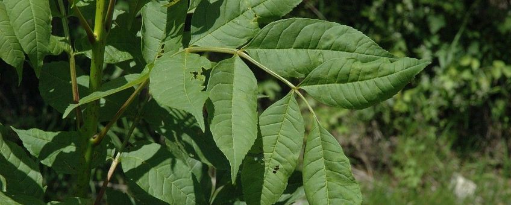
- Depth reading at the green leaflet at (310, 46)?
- 692 mm
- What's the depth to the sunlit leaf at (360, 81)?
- 685 mm
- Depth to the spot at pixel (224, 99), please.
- 659 mm
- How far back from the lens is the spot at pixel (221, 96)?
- 660 mm
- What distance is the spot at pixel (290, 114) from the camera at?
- 691 mm
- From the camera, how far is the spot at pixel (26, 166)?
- 778 mm
